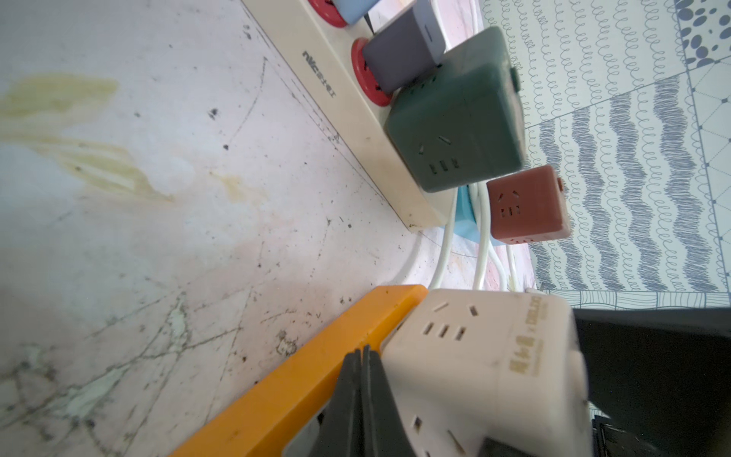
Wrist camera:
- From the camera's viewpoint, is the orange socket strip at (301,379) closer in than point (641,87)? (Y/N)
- Y.
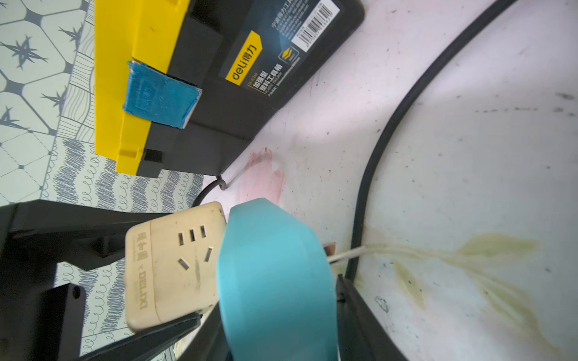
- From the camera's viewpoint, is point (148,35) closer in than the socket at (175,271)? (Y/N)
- N.
